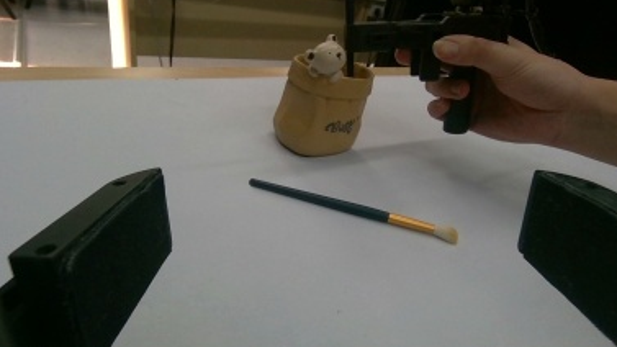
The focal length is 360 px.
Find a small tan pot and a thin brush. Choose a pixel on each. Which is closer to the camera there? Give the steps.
Small tan pot: pixel (318, 113), depth ≈ 30.6 cm
Thin brush: pixel (441, 231), depth ≈ 26.6 cm
Depths: 26.6 < 30.6
Closer to the camera: thin brush
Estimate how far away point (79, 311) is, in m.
0.059
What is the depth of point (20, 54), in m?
2.016
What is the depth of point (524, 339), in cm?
20.5
